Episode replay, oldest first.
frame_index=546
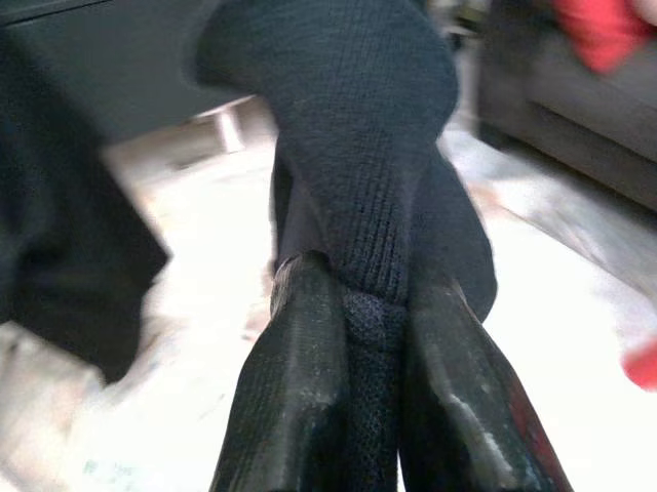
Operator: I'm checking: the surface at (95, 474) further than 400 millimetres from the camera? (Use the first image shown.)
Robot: Yes.
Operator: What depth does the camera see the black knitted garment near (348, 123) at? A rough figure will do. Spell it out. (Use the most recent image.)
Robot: Seventy-seven millimetres.
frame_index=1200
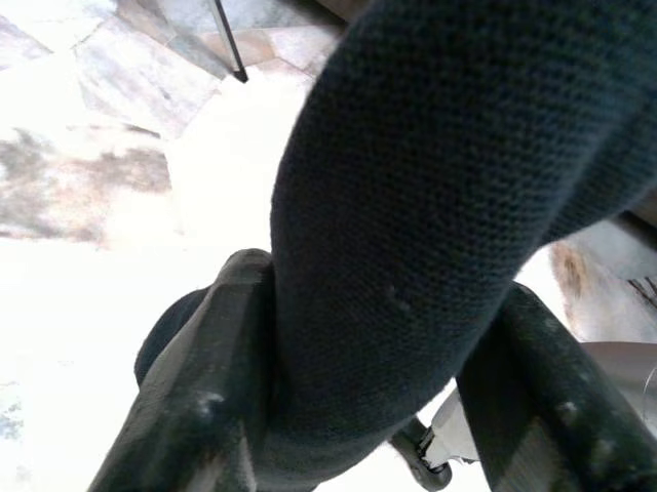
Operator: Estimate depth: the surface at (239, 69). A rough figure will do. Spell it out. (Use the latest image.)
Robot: One thousand thirty-six millimetres.
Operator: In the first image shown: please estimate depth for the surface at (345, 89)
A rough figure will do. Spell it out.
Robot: Seventy-eight millimetres.
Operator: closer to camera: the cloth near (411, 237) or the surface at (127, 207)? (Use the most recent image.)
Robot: The cloth near (411, 237).
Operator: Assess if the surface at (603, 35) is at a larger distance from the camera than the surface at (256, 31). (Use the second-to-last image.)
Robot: Yes.
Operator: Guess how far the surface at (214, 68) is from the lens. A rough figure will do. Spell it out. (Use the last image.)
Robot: One thousand forty-eight millimetres.
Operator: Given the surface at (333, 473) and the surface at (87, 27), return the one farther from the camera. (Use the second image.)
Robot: The surface at (87, 27).
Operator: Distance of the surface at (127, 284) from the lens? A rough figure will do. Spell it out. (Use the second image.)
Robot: Seven hundred forty-five millimetres.
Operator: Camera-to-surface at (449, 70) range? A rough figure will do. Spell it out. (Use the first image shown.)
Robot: Eighty-six millimetres.
